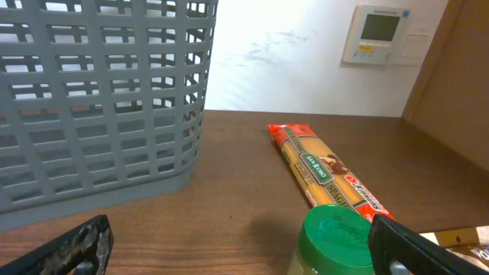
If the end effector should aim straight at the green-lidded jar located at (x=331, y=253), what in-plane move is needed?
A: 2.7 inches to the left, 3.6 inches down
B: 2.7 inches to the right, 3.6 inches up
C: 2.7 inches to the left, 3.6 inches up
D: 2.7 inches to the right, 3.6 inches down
D
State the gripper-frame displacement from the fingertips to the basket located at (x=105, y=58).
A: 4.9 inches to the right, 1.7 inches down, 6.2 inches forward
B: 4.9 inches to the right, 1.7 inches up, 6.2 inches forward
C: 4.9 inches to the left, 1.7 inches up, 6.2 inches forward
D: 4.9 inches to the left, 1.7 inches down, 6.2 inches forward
C
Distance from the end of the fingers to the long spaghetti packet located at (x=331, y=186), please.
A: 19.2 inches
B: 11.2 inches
B
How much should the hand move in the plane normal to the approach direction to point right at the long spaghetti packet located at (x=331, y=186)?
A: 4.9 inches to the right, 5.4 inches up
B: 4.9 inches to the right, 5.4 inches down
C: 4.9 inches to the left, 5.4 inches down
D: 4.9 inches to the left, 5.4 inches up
B
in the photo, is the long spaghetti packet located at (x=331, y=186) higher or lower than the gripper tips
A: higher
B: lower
A
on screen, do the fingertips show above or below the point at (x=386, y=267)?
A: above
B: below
A
